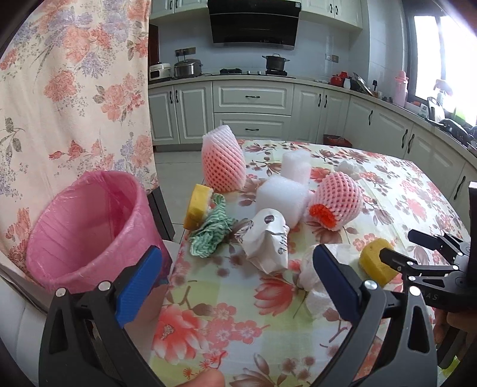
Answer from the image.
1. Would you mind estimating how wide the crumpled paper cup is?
Roughly 60 mm.
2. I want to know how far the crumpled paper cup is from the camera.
Roughly 212 mm.
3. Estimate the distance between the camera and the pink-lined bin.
Roughly 301 mm.
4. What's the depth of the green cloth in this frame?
Roughly 241 mm.
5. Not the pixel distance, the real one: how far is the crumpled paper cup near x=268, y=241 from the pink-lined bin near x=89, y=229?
Roughly 370 mm.
